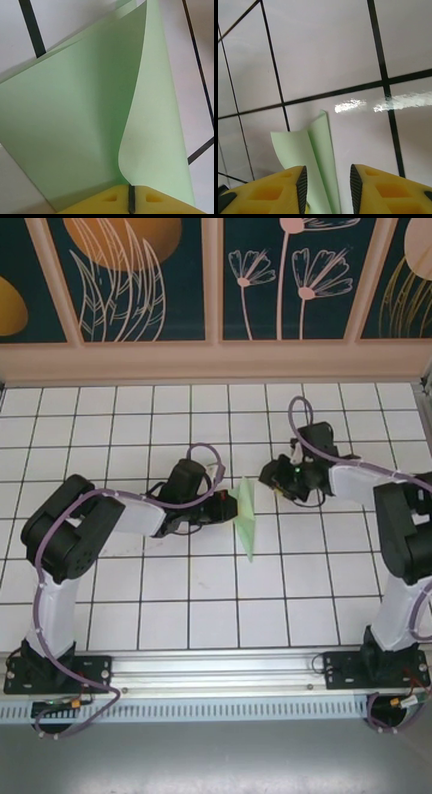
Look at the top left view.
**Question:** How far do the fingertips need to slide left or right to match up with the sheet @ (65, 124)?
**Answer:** Estimate: 2.3 cm left.

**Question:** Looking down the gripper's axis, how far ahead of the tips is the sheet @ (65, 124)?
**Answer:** About 0.6 cm.

